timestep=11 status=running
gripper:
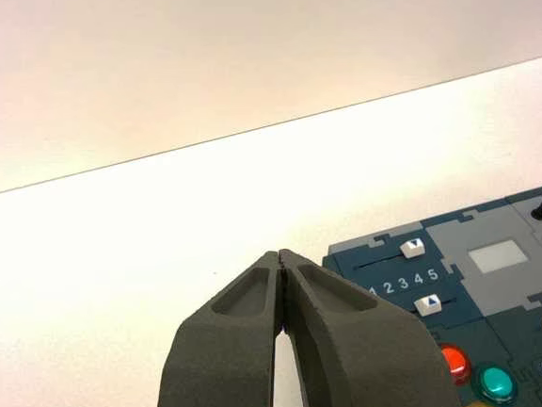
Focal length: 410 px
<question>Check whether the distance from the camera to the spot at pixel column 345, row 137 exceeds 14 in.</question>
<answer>yes</answer>
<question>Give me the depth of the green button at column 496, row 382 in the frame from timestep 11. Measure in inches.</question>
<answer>about 12.5 in</answer>
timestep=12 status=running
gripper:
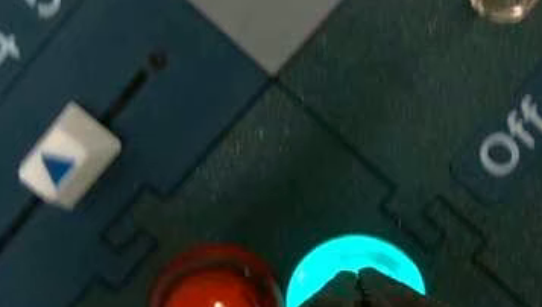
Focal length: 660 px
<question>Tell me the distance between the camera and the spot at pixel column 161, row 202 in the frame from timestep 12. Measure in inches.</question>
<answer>about 6.0 in</answer>
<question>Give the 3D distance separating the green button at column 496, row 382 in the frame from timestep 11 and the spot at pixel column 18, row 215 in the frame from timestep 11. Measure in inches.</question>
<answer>about 23.8 in</answer>
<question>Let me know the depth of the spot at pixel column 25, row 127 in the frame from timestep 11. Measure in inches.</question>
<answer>about 21.0 in</answer>
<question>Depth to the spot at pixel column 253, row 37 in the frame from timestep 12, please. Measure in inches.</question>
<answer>about 5.8 in</answer>
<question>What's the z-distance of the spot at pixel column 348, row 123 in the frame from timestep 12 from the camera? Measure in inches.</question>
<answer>about 5.8 in</answer>
